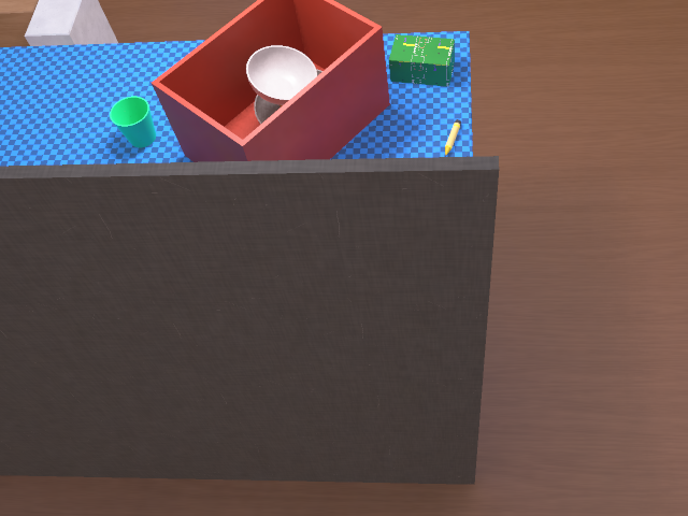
The z-distance from the camera to point [393, 57] is 5.5 feet.
Between the cup seen at [130, 115] and point [272, 314], the more distant from the lens is the cup seen at [130, 115].
From where the picture was taken, the bowl seen at [280, 73] is about 5.4 feet away.
